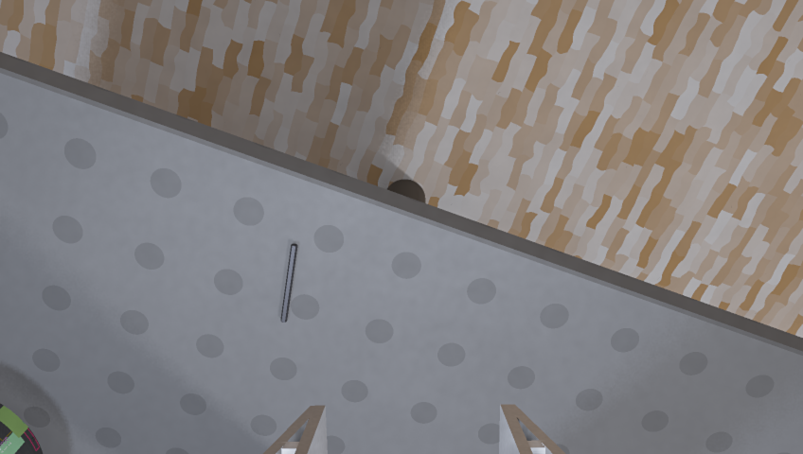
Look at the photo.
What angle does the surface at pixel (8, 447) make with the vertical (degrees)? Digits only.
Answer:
5
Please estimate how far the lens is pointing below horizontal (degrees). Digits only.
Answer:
69
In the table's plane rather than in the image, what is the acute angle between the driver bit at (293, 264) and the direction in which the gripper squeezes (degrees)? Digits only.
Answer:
78
